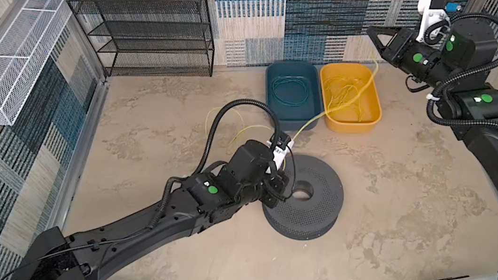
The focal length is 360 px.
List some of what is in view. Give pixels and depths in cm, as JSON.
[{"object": "yellow plastic bin", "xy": [350, 93], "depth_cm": 113.1}, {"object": "black wire shelf rack", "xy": [136, 22], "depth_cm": 112.2}]
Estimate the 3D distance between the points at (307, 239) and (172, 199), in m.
0.446
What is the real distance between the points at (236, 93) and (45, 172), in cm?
57.8
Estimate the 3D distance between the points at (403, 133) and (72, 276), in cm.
91.3
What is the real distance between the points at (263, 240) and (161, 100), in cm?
56.0
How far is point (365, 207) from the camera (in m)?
0.914
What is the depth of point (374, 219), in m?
0.900
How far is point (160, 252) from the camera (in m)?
0.847
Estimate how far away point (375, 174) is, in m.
0.977
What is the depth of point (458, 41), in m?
0.537
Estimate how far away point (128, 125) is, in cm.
109.0
